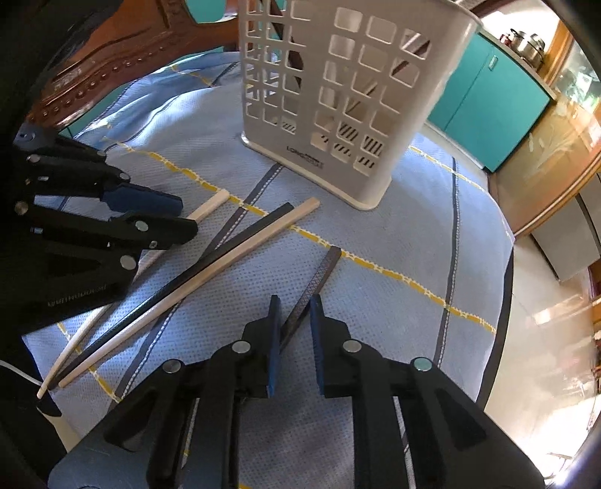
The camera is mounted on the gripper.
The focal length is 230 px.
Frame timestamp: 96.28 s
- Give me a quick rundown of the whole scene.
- A black gripper is closing in on a dark stick lying on a blue cloth with yellow and dark lines, with more pale and dark sticks nearby and a second black gripper at the left. A pale basket with square holes stands behind them. Teal cabinets, a metal pot and a shiny floor show in the background.
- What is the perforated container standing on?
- the blue cloth
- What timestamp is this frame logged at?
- The frame is logged at 96.28 s.
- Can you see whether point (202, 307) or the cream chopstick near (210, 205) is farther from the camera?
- That's the cream chopstick near (210, 205).
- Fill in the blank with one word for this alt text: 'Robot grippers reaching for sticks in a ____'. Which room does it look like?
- Kitchen
